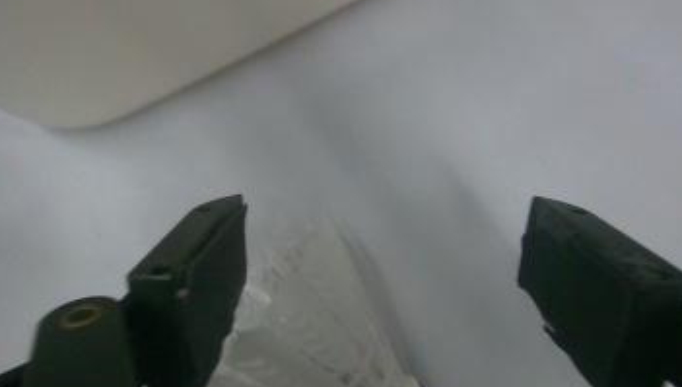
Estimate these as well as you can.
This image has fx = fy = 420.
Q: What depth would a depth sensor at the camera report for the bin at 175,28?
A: 5.0 inches
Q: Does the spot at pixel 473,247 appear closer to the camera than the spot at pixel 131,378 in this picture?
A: no
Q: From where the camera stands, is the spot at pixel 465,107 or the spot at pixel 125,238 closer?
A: the spot at pixel 125,238
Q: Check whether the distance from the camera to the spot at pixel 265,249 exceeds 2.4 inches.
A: yes
